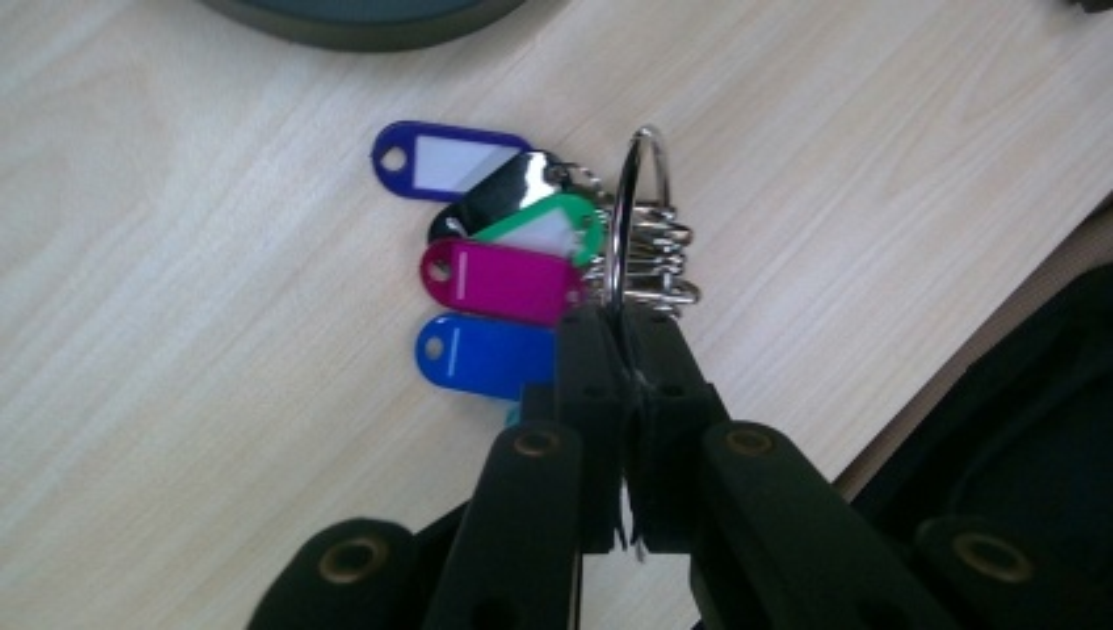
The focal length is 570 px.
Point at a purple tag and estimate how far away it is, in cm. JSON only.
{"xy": [521, 284], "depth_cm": 16.3}
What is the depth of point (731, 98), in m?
0.18
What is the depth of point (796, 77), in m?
0.18
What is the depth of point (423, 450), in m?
0.18
